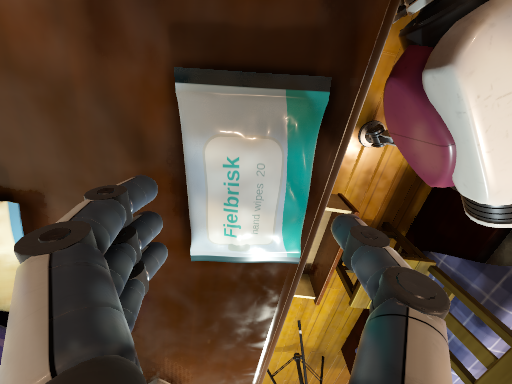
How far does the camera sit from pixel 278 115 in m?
0.12

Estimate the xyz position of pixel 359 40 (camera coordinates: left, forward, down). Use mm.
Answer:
(-57, 118, -84)

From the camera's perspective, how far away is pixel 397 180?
88.2 centimetres

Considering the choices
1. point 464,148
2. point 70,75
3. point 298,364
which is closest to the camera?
point 70,75

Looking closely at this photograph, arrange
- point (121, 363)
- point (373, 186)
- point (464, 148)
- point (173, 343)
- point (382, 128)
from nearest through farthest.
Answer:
1. point (121, 363)
2. point (173, 343)
3. point (464, 148)
4. point (382, 128)
5. point (373, 186)

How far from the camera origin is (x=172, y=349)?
22.7 centimetres

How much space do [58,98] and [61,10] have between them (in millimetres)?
45

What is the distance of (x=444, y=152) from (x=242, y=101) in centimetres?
32.5

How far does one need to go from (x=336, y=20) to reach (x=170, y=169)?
0.13 m

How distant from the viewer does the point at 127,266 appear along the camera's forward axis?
0.09 meters

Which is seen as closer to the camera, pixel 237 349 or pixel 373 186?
pixel 237 349

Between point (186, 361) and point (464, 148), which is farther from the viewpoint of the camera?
point (464, 148)

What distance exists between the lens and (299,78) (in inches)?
4.56

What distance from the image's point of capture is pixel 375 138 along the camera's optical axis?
734 mm

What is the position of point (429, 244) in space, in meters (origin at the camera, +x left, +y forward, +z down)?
(-0.709, 0.869, 0.215)

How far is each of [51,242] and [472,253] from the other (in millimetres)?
1038

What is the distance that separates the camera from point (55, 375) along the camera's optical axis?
0.03m

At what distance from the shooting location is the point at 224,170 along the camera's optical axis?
122 millimetres

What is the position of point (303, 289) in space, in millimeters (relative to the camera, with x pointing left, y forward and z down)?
(-201, 899, 412)

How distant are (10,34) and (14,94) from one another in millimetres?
31

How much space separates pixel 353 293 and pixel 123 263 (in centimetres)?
87.9

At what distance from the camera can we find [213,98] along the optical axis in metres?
0.12

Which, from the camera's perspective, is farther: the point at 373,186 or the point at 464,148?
the point at 373,186
